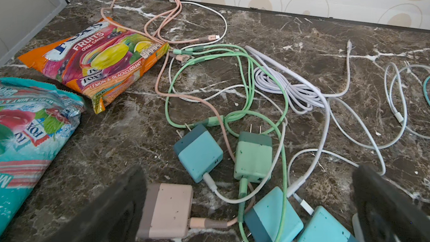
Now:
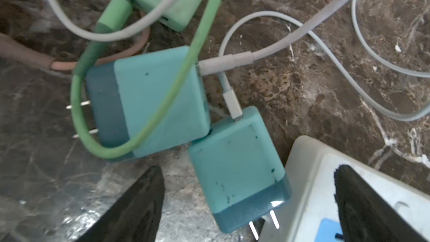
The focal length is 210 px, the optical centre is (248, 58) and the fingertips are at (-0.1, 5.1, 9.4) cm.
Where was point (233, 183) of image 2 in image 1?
out of view
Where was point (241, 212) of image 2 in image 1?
out of view
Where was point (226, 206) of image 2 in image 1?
out of view
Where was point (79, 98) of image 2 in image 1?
[244, 234]
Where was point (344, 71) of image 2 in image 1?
[354, 164]
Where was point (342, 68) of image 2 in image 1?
[352, 163]
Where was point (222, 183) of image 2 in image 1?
out of view
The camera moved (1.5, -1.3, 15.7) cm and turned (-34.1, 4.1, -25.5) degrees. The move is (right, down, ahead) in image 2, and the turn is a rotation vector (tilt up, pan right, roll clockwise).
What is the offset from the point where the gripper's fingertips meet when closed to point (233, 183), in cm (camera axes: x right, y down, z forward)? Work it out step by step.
Match in image 1: out of view, so can't triangulate
Depth by eye ≈ 10.1 cm
Right of the camera ≈ -0.7 cm
Down from the camera ≈ 5.6 cm
From the fingertips = (right, down, depth) - fingertips = (-0.7, 5.6, 10.1) - (-0.1, 5.1, 9.4) = (-0.6, 0.5, 0.7) cm
Between the fingers? yes
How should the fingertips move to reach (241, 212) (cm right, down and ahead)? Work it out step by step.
Match in image 1: out of view, so can't triangulate
Depth by eye ≈ 10.2 cm
Right of the camera ≈ -0.4 cm
Down from the camera ≈ 7.0 cm
From the fingertips = (right, down, depth) - fingertips = (-0.4, 7.0, 10.2) - (-0.1, 5.1, 9.4) = (-0.3, 1.9, 0.8) cm
Between the fingers? no
